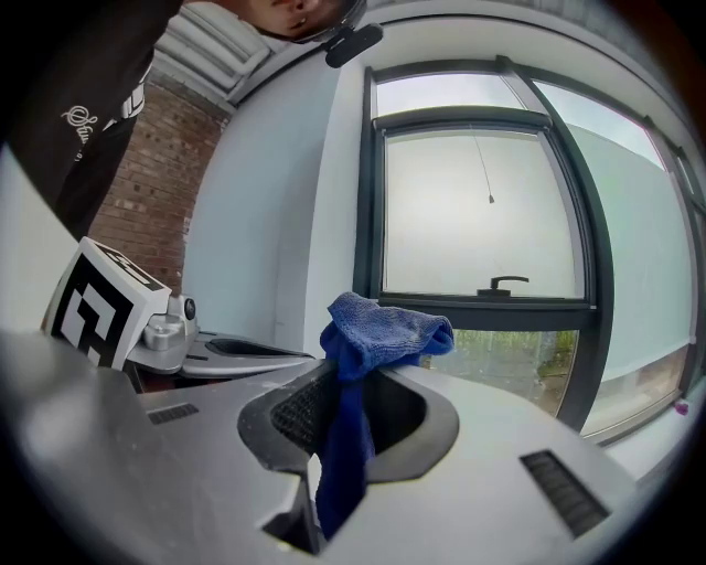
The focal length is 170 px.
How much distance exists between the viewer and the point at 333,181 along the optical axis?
437 mm

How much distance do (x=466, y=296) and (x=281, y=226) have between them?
615mm

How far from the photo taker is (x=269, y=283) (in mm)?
397

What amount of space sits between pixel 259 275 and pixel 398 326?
0.427m

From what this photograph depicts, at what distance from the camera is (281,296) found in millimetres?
378

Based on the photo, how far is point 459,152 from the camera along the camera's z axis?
1.780ft

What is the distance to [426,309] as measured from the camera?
1.667 ft

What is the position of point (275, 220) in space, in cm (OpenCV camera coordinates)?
(-21.8, -16.5, 41.4)

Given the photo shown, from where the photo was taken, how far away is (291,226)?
387mm

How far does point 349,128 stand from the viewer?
0.515m

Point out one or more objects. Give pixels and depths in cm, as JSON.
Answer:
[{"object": "handle", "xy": [495, 281], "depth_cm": 47.2}, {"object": "cloth", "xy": [381, 326], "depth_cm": 10.1}]

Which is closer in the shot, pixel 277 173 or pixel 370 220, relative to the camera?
pixel 277 173

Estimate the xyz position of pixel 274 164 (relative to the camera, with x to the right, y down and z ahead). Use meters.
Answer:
(-0.268, -0.383, 0.454)

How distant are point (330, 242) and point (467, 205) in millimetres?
534

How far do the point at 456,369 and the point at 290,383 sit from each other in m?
0.695

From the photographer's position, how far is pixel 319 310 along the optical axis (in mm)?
394

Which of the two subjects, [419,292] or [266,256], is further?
[419,292]

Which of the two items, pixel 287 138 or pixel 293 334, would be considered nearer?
pixel 293 334
